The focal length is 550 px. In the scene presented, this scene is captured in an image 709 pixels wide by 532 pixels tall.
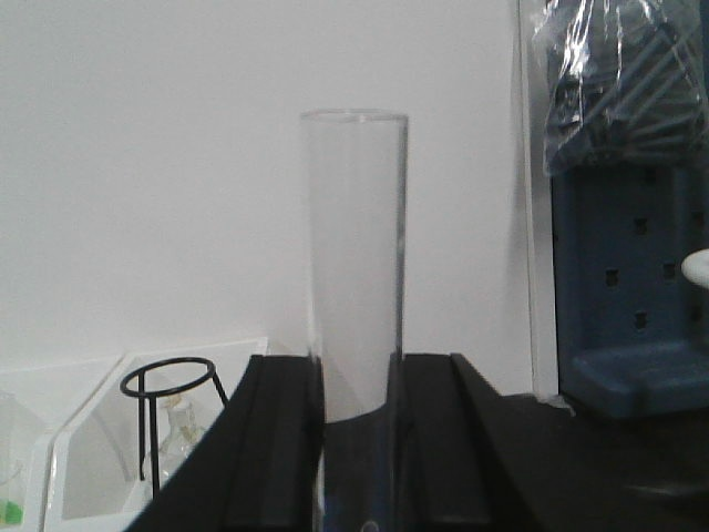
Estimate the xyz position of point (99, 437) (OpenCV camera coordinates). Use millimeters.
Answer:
(-223, 167, 487)

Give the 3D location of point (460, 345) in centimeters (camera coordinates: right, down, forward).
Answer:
(13.0, 11.7, 65.8)

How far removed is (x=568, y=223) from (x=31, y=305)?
59.8cm

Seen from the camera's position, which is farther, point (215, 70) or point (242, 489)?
point (215, 70)

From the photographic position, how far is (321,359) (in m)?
0.105

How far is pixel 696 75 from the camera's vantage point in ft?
1.783

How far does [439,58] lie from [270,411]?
57.3cm

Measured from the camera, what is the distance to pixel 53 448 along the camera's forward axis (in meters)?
0.433

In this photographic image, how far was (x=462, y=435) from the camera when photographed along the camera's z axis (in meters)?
0.088

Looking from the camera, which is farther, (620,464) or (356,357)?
(620,464)

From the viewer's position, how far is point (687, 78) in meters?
0.543

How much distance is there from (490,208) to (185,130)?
351 mm

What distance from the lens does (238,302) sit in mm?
622

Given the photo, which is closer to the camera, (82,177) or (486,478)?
(486,478)

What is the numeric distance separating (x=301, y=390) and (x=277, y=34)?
0.548 metres

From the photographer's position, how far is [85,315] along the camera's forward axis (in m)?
0.607

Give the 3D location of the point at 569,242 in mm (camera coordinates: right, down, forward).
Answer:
(246, -7, 620)

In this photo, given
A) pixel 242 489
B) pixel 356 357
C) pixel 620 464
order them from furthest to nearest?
pixel 620 464 > pixel 356 357 > pixel 242 489

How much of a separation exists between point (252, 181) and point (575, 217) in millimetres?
362

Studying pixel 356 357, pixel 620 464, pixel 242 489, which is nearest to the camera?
pixel 242 489

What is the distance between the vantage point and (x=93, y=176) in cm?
58.4

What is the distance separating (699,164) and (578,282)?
0.170m

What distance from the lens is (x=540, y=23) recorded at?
1.869ft
